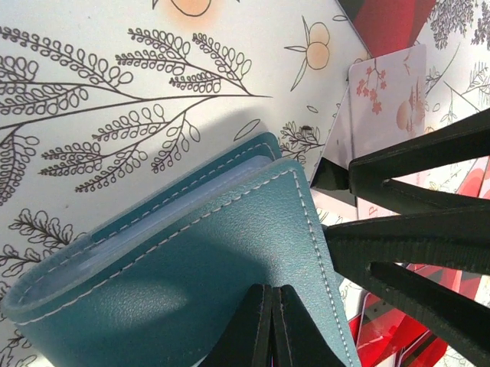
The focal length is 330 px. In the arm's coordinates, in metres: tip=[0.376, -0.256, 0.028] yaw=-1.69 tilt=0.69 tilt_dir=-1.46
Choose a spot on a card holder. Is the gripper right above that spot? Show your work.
Card holder: pixel (125, 302)
Going straight down, the gripper lands at: (233, 272)
Offset right in the picture ≈ -0.037 m
Offset up in the picture ≈ 0.014 m, ignoring height (the point only appears below the landing spot because of the viewpoint)
Picture right, in the arm's axes = (cos(yaw), sin(yaw)) = (cos(-1.69), sin(-1.69)) = (-0.119, -0.993)
Picture up, in the arm's axes = (-sin(yaw), cos(yaw)) = (0.993, -0.119)
Move = offset right × picture right + offset up × picture up = -0.037 × (-0.119, -0.993) + 0.014 × (0.993, -0.119) = (0.018, 0.035) m
Goal = tip + move = (0.376, -0.256) + (0.018, 0.035) = (0.394, -0.221) m
Length of the move = √(0.018² + 0.035²) = 0.039 m
Lined up (within 0.02 m)? 0.039 ≥ 0.02, so no
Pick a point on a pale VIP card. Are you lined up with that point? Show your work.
Pale VIP card: pixel (387, 78)
Going straight down, the gripper lands at: (233, 272)
Offset right in the picture ≈ 0.077 m
Offset up in the picture ≈ 0.062 m
Picture right, in the arm's axes = (cos(yaw), sin(yaw)) = (cos(-1.69), sin(-1.69)) = (-0.119, -0.993)
Picture up, in the arm's axes = (-sin(yaw), cos(yaw)) = (0.993, -0.119)
Move = offset right × picture right + offset up × picture up = 0.077 × (-0.119, -0.993) + 0.062 × (0.993, -0.119) = (0.052, -0.084) m
Goal = tip + move = (0.376, -0.256) + (0.052, -0.084) = (0.428, -0.340) m
Length of the move = √(0.052² + (-0.084)²) = 0.099 m
Lined up (within 0.02 m)? 0.099 ≥ 0.02, so no
